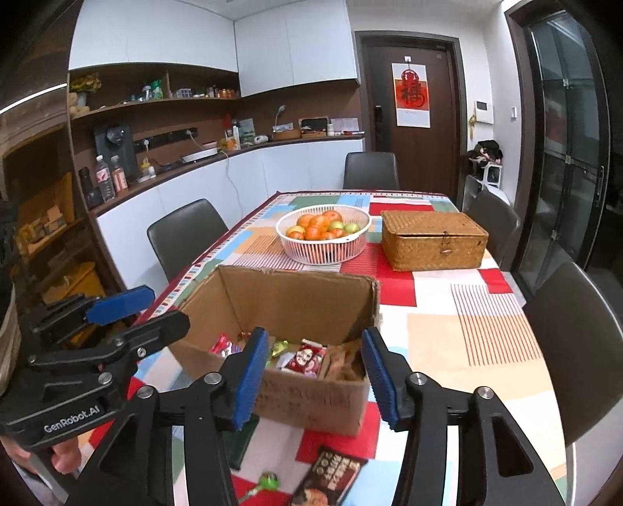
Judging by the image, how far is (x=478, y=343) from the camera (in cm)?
32.2

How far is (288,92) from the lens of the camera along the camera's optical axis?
1.75 meters

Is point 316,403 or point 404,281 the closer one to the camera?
point 316,403

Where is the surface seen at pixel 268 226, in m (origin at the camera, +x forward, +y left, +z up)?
(0.821, 0.163, 0.145)

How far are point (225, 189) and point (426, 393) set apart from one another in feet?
5.43

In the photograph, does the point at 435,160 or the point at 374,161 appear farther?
the point at 435,160

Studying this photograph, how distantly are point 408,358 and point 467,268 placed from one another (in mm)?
315

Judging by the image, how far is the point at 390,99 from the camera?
1.74 m

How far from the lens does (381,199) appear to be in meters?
0.96

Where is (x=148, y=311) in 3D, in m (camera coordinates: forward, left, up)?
(0.477, 0.406, -0.105)

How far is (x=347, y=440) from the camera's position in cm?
23.8

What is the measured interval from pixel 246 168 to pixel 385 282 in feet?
5.25

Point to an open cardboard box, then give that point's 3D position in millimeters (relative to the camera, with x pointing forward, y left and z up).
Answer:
(296, 292), at (313, 24, -32)

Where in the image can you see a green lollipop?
(269, 481)

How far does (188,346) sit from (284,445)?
0.566 feet

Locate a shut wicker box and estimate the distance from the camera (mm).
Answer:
[432,239], 471 mm

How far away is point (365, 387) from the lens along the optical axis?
6.36 inches

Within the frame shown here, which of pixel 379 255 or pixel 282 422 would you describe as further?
pixel 379 255

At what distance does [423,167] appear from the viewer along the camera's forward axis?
2029 millimetres

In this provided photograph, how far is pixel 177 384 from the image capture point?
31.7cm

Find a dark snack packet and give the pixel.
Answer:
[331, 479]
